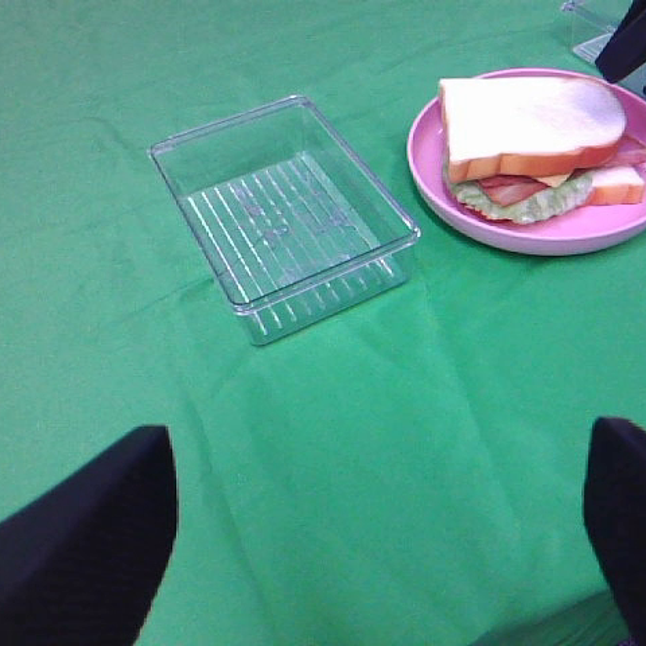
Q: Horizontal alignment with the round pink plate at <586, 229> requires moving which way, left or right?
A: right
Q: How far in the gripper's pointing direction does the round pink plate lie beyond the fingertips? [mm] No need to be exact. Number only.
A: 372
Q: Is the bread slice at <537, 127> left or right of the gripper, and by how much? [mm] No need to be exact. Number only. Count right as positive.
A: +124
Q: Determine if the end effector, advanced 500 millimetres along its pointing direction, would still be short of the bread slice at <537, 127>. Return a boolean.
A: false
